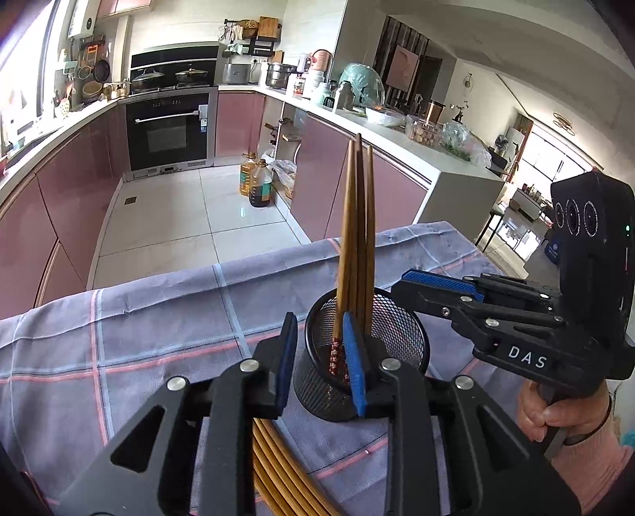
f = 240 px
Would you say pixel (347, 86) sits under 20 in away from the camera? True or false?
false
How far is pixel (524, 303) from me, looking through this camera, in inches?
4.9 in
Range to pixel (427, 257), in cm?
39.5 cm
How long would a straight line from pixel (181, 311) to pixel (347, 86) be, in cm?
128.5 cm
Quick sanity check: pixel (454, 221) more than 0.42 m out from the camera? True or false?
true
